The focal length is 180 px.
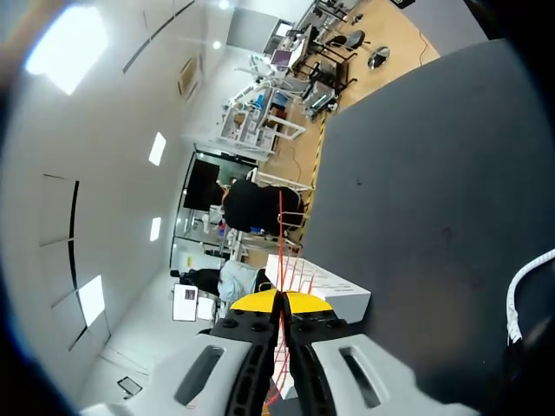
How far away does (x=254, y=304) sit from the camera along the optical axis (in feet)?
0.268

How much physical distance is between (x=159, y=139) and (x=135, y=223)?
1756 millimetres

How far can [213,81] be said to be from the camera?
13.048 feet

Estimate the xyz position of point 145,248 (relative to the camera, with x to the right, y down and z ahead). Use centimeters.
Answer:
(-331.0, 87.8, 345.0)

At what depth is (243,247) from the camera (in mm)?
1971

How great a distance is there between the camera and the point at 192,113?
156.89 inches

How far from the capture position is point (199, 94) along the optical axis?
12.897 feet

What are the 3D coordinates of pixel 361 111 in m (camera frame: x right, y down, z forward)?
(0.213, -0.272, 0.407)

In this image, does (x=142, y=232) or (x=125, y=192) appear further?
(x=142, y=232)

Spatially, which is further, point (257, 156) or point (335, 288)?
point (257, 156)

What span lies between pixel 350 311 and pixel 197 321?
397.3 centimetres

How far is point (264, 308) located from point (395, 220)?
0.285 meters

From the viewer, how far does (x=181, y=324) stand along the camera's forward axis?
274.6 cm

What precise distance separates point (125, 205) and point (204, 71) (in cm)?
379.0

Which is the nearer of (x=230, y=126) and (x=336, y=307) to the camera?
(x=336, y=307)

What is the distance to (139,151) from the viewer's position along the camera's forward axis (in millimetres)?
2213

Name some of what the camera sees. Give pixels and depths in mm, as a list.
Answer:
- white block (323, 284): 300 mm

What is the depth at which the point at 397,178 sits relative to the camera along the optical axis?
0.283m
